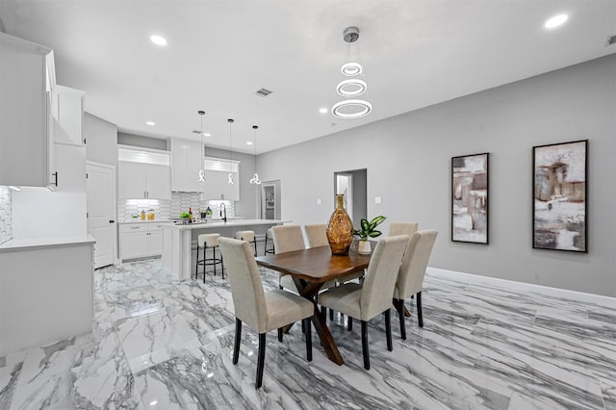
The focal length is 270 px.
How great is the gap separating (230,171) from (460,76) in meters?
6.11

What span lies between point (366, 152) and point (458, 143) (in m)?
1.78

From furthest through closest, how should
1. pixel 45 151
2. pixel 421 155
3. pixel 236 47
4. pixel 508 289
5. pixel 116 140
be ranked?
pixel 116 140 → pixel 421 155 → pixel 508 289 → pixel 236 47 → pixel 45 151

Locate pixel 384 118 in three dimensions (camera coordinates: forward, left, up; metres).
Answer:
(5.27, -1.50, 1.69)

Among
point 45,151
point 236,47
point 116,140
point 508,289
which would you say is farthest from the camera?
point 116,140

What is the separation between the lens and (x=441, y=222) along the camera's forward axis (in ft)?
14.7

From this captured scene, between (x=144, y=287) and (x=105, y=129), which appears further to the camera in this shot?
(x=105, y=129)

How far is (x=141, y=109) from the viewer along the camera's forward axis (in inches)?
183

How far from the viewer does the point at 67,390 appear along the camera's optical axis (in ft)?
5.77

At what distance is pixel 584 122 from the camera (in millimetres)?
3268

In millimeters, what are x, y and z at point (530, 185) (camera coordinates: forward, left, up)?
(3611, -2999, 266)

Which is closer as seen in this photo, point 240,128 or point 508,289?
point 508,289

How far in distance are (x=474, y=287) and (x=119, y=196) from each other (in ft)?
22.5

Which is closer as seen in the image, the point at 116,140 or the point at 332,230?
the point at 332,230

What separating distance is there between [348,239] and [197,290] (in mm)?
2441

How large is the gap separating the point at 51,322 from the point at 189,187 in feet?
15.7

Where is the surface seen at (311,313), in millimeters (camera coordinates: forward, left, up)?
(2045, -26, -825)

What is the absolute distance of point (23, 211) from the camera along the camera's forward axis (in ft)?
9.84

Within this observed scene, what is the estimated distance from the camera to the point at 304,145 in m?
7.02

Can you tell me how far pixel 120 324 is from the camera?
2.71 meters

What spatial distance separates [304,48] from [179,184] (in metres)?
5.09

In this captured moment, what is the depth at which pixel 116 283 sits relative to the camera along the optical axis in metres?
4.15

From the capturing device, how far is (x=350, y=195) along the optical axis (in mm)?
7191
